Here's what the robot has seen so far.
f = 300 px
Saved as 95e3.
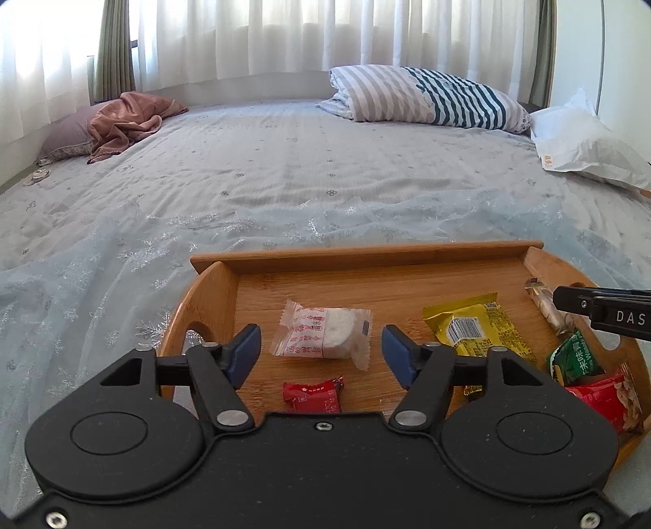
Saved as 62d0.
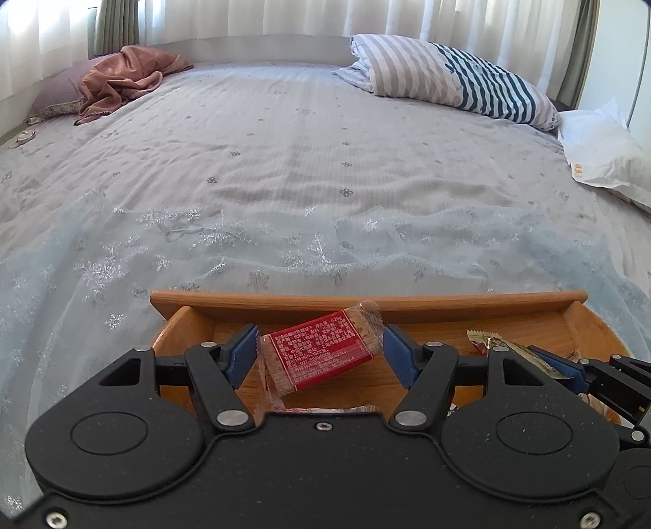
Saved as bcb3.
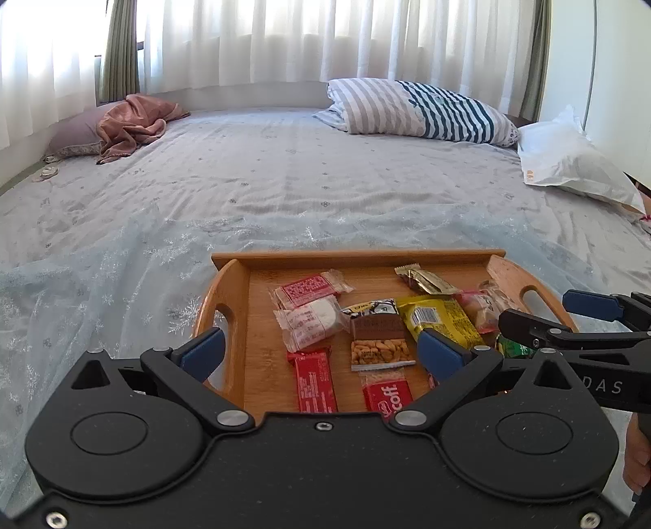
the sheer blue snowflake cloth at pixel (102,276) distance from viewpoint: 273 mm
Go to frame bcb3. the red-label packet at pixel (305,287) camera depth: 303 mm
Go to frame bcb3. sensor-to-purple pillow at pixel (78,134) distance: 753 mm
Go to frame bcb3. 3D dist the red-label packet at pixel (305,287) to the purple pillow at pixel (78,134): 1080 mm
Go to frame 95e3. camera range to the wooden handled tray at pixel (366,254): 267 mm
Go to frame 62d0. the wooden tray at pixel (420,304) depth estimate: 195 mm
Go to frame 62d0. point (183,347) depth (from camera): 154 mm
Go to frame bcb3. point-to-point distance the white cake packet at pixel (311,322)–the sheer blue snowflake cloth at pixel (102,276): 240 mm
